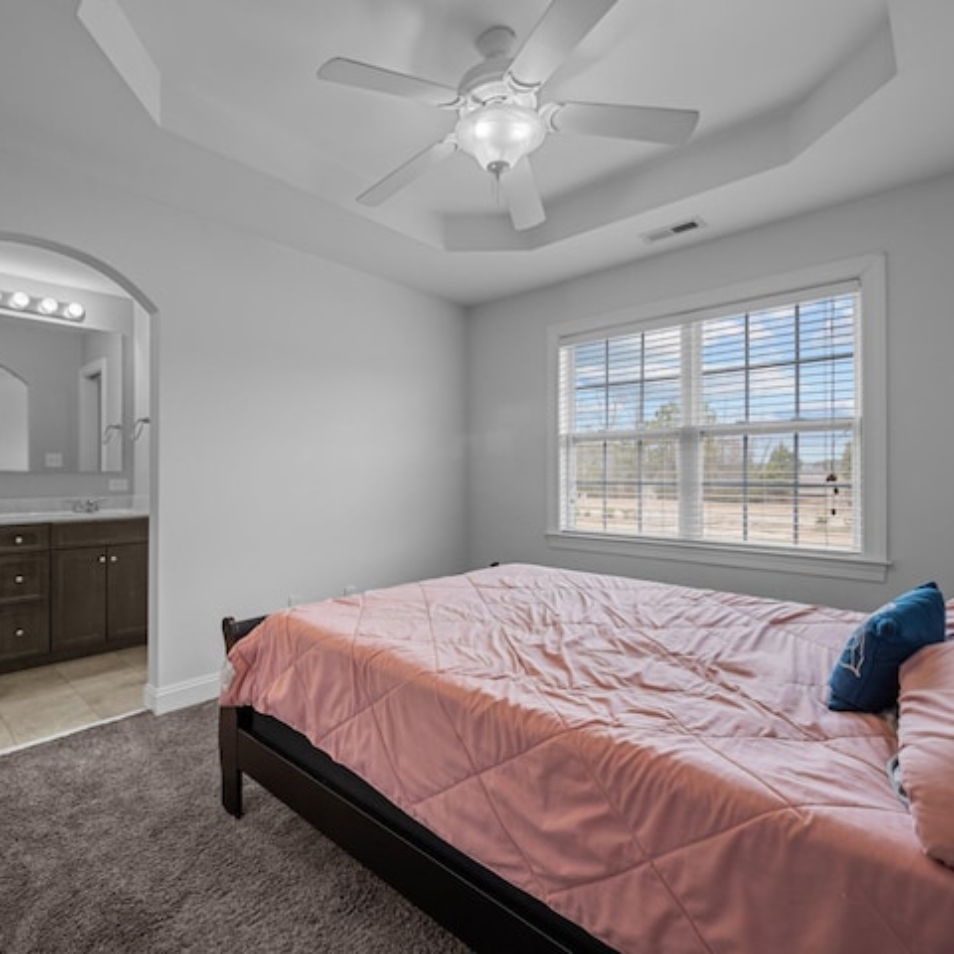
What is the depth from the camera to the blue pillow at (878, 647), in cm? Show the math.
Opposite edges: (935, 583), (838, 712)
Real size across the view: about 37.1 cm
Apparent size = sqrt((935 - 838)^2 + (712 - 583)^2) = 161 px
Focal length: about 590 px
Distance = focal length * real size / apparent size = 590 * 37.1 / 161 = 136.0 cm
